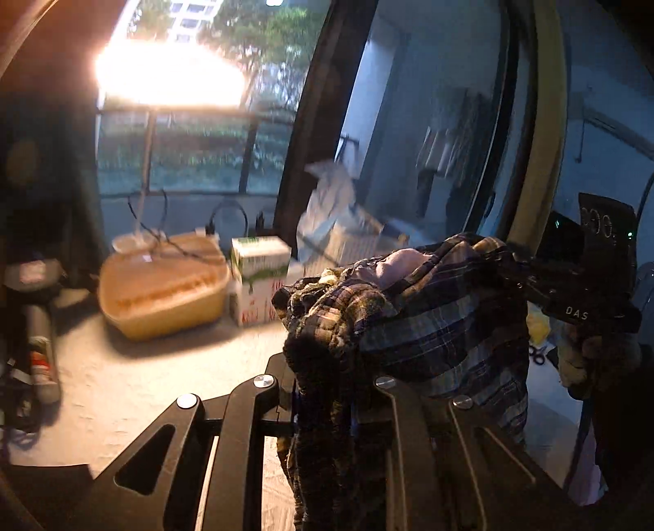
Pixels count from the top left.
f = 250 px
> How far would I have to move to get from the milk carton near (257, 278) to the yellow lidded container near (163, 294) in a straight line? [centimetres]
12.0 cm.
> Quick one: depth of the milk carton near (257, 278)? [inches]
12.1 in.
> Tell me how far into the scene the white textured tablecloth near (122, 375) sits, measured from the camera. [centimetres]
18.7 cm.
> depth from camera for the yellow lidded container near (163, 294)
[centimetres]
24.2 cm.
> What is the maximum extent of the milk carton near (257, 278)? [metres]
0.119 m.
